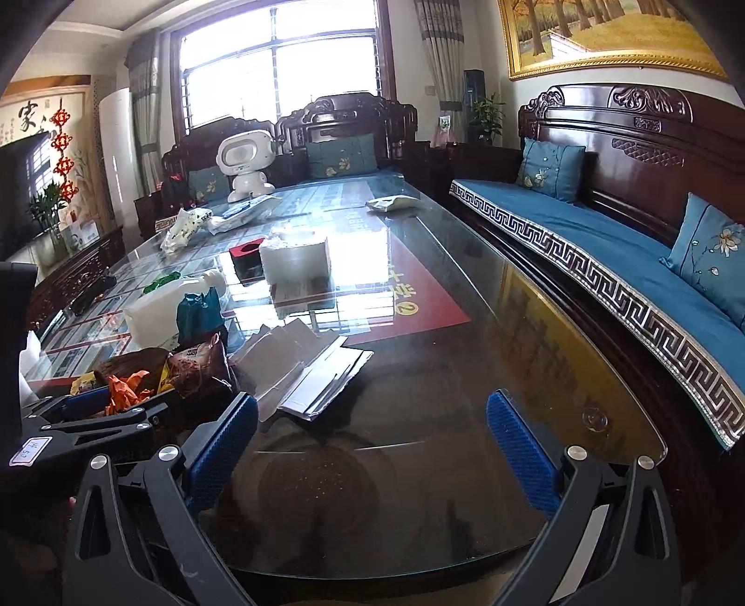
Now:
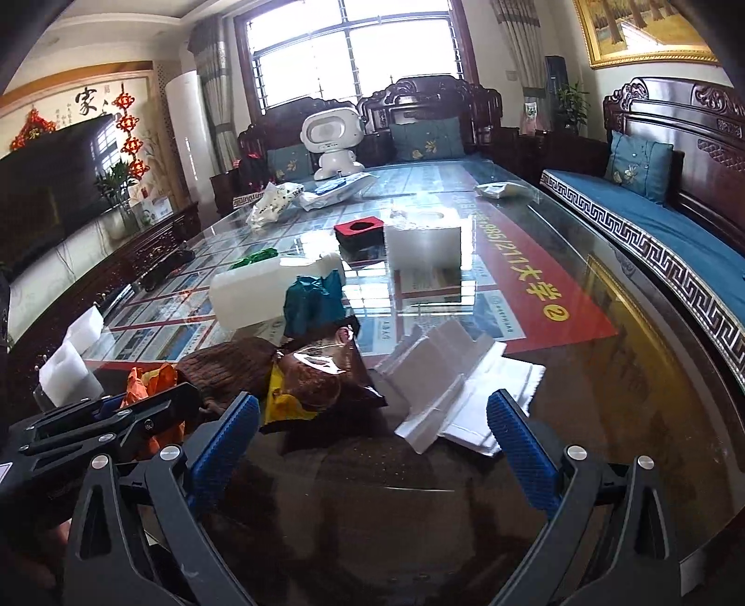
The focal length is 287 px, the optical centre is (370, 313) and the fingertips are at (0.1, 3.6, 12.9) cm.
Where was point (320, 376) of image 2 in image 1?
[189, 369]
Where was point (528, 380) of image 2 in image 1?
[356, 362]
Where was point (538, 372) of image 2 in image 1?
[366, 356]
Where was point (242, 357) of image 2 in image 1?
[143, 360]
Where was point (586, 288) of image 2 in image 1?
[447, 285]
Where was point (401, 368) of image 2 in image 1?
[247, 357]
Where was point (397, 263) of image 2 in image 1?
[272, 277]
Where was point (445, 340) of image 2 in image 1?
[289, 336]
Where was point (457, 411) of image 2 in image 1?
[293, 390]
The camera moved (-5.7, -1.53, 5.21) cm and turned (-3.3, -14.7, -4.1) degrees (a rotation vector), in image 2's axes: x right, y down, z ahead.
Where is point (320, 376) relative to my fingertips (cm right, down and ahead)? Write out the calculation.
Same point in image 1: (189, 369)
Lens distortion: too large to triangulate
Depth by eye ≈ 16.8 cm
Right of the camera = (x - centre x) × depth / focal length = (320 - 370) × 16.8 / 287 = -2.9 cm
Down from the camera = (y - centre y) × depth / focal length = (376 - 313) × 16.8 / 287 = 3.7 cm
From the fingertips = (right, down, depth) - fingertips = (-2.9, 3.7, 16.8) - (0.1, 3.6, 12.9) = (-3.0, 0.1, 3.9) cm
Between the fingers? no
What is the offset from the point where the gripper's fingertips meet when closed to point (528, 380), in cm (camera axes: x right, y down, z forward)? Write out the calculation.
Same point in image 1: (356, 362)
Lens distortion: too large to triangulate
Depth by eye ≈ 15.4 cm
Right of the camera ≈ 9.7 cm
Down from the camera ≈ 4.1 cm
From the fingertips = (right, down, depth) - fingertips = (9.7, 4.1, 15.4) - (0.1, 3.6, 12.9) = (9.6, 0.5, 2.5) cm
Between the fingers? no
